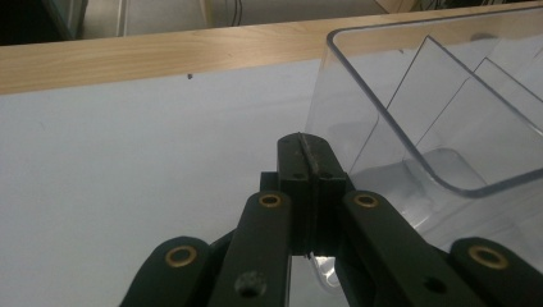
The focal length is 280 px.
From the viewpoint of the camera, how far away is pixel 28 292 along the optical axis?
0.127m

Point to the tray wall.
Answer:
(357,115)

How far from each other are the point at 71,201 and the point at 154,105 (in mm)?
83

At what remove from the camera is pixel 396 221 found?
0.064 m

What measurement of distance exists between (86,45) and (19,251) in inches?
8.69

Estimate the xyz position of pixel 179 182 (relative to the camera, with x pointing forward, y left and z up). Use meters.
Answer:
(0.167, 0.055, -0.017)

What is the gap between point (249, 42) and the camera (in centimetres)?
29.8

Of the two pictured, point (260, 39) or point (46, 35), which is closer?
point (260, 39)

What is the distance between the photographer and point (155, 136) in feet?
0.610

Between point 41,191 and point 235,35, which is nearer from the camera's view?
point 41,191

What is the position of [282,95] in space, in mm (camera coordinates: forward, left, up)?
(220, -9, 46)

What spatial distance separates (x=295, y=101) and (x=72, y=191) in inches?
6.21

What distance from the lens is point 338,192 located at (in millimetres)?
81

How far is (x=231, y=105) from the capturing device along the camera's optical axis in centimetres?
20.9

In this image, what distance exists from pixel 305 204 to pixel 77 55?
0.954 ft

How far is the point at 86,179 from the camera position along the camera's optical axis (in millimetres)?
163

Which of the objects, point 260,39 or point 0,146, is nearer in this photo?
point 0,146

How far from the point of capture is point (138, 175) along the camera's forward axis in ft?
0.549
